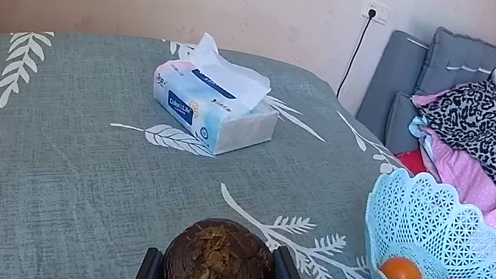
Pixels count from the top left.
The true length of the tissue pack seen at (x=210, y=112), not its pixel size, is 0.146 m.
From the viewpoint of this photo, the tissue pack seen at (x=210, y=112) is 0.314 m away.
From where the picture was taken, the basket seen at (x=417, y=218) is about 0.310 m away.
